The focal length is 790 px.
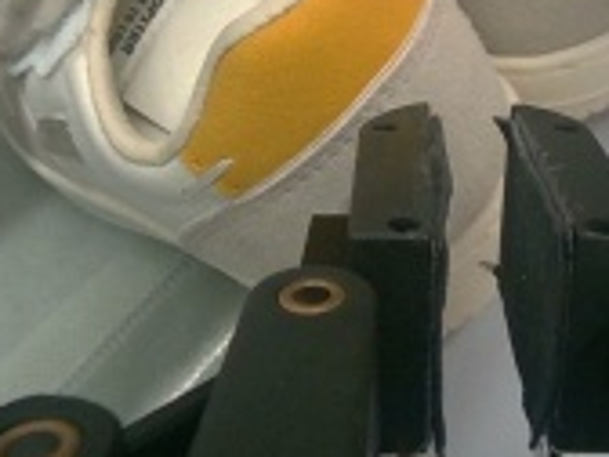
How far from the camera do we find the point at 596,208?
7.3cm

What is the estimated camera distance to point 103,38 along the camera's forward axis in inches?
5.30

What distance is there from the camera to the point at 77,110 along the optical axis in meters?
0.134

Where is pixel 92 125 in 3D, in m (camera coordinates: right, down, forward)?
(-0.034, -0.017, 0.132)

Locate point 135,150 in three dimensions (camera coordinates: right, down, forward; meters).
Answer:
(-0.026, -0.013, 0.128)

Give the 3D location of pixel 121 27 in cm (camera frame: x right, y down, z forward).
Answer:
(-3.3, -3.7, 14.6)

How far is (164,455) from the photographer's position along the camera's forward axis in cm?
6.8

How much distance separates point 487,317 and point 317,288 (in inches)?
3.97

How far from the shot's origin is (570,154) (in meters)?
0.082

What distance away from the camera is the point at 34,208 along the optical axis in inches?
8.34

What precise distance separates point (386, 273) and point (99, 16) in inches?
3.39

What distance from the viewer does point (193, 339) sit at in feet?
0.583

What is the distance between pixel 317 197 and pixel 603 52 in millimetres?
77

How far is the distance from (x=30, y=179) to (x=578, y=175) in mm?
172

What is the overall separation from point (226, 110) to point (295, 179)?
0.014 m

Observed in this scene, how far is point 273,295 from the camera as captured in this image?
6.9 cm

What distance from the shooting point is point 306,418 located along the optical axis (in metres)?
0.056
